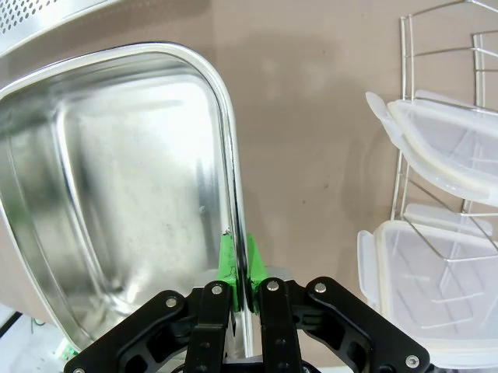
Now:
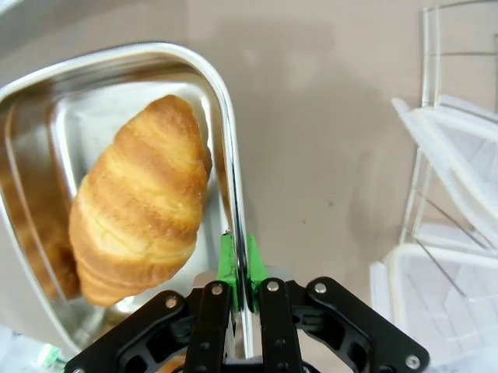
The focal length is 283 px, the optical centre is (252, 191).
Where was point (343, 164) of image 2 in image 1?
[335, 151]
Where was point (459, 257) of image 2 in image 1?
[446, 235]
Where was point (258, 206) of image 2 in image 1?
[265, 188]
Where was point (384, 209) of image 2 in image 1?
[373, 190]
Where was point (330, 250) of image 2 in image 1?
[328, 227]
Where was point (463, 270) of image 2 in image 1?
[455, 249]
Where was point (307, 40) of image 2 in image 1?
[302, 51]
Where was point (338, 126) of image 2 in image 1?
[330, 120]
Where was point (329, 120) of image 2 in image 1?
[322, 115]
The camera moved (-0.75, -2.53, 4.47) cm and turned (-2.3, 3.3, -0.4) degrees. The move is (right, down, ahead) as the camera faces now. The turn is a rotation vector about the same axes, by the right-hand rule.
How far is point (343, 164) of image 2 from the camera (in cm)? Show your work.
Match in image 1: (335, 151)
Lens distortion: small
With the camera's turn undone = (335, 151) rotated by (2.3, -3.3, 0.4) degrees = (318, 141)
Disparity in x = 318 - 343 = -25 px
Pixels from centre = 318 - 252 = 66 px
Depth = (focal length × move right - pixels from centre × move ahead) / disparity = (283 × (-0.75) - 66 × 4.47) / (-25) = (-212.25 - 295.02) / (-25) = -507.27 / (-25) = 20.3 cm
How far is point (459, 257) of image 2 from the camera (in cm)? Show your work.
Match in image 1: (446, 235)
Lens distortion: too large to triangulate
Depth ≈ 21.1 cm
